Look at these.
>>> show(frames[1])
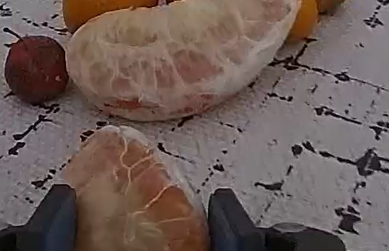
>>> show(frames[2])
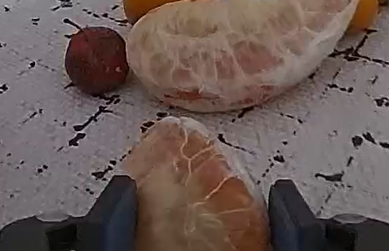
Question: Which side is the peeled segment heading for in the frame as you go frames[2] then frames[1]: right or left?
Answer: left

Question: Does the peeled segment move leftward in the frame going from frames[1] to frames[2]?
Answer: no

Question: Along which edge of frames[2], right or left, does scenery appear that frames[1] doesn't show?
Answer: left

